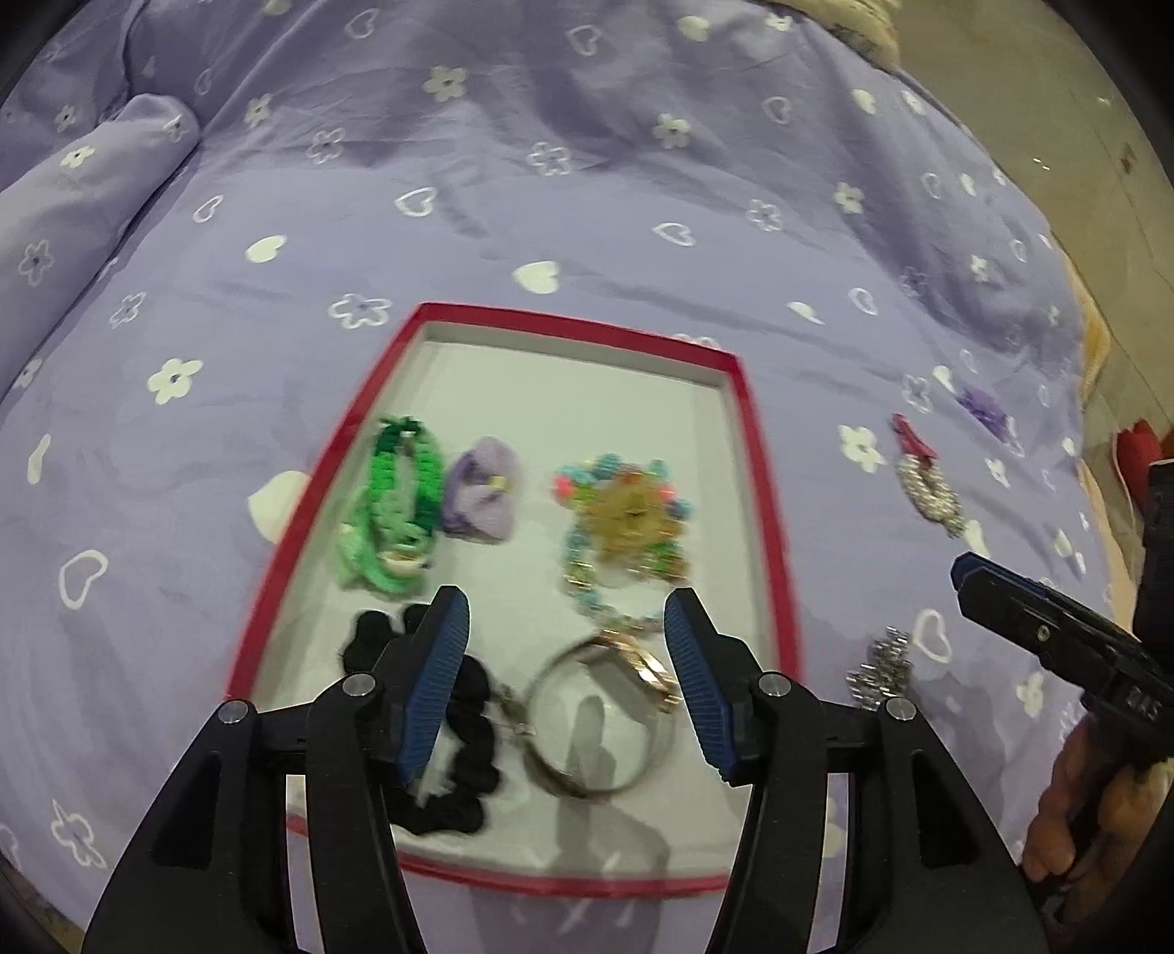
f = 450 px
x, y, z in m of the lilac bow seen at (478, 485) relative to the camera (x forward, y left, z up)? (0.204, 0.040, -0.001)
